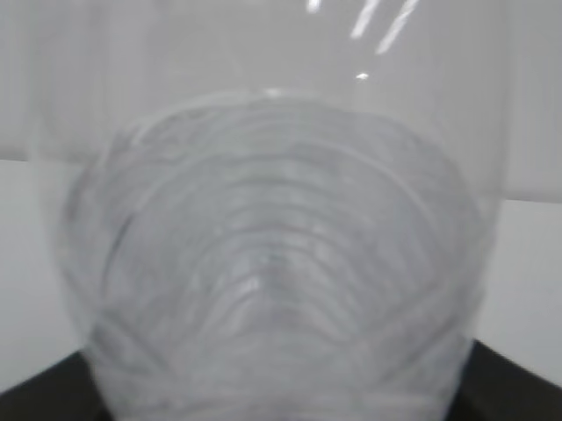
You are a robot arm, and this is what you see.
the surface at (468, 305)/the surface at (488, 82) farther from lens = the surface at (488, 82)
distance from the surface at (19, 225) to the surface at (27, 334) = 12.9 cm
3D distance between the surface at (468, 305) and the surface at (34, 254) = 34.9 cm
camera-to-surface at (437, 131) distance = 40.8 cm
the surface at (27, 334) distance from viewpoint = 29.8 cm
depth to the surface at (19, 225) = 38.9 cm
